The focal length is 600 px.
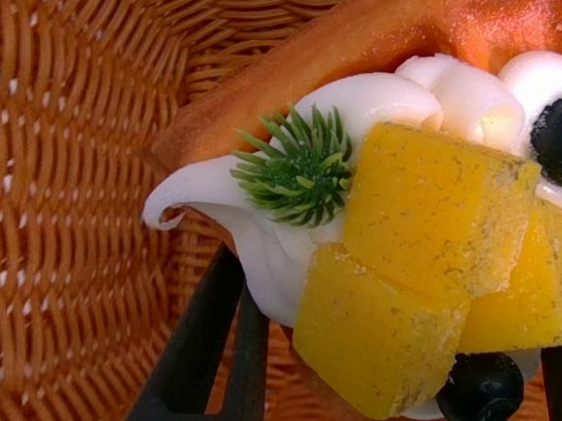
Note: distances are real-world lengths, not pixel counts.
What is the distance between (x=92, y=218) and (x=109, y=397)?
5.5 centimetres

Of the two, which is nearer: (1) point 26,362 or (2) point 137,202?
(1) point 26,362

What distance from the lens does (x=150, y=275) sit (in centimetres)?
21.4

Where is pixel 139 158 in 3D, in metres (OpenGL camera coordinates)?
(-0.047, 0.017, -0.213)

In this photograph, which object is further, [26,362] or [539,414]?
[539,414]

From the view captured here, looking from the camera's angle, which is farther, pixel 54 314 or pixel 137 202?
pixel 137 202

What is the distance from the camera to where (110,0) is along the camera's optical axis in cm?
19.2

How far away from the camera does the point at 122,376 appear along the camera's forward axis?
0.636 ft

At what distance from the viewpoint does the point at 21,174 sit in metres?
0.168

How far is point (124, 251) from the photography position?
205 mm

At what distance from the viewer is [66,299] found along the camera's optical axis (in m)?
0.180

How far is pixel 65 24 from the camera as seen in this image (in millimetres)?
181

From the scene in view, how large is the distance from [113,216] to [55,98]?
0.041 metres

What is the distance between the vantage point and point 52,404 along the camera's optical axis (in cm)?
16.8

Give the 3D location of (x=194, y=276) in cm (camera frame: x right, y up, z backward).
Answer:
(-3.1, -2.4, -22.2)

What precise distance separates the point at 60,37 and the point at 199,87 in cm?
6.1

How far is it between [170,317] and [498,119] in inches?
6.41
